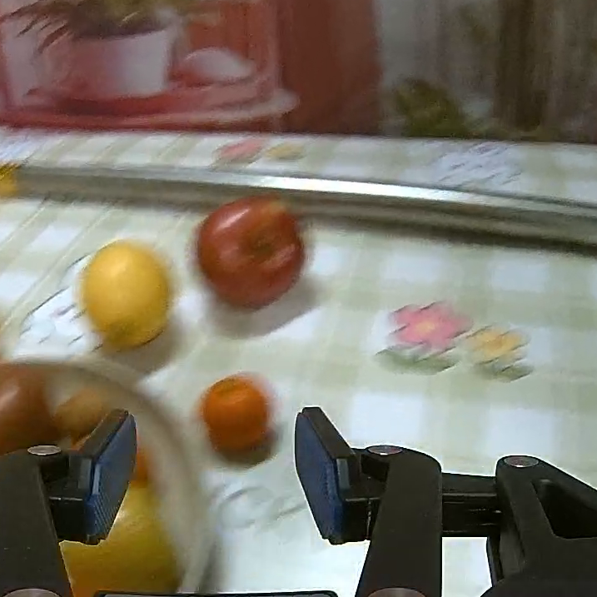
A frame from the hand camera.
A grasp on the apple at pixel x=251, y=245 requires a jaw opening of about 60 millimetres.
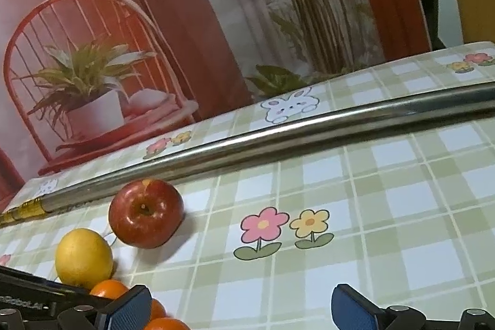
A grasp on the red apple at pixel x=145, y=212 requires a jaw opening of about 62 millimetres.
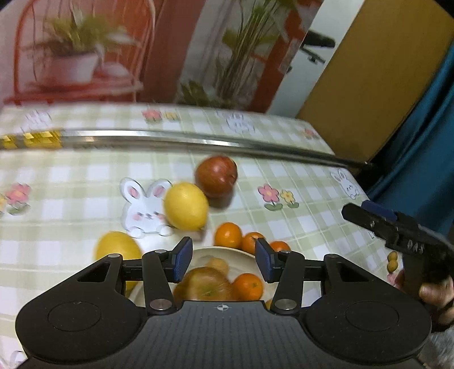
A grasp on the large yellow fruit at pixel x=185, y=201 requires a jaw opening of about 51 millimetres.
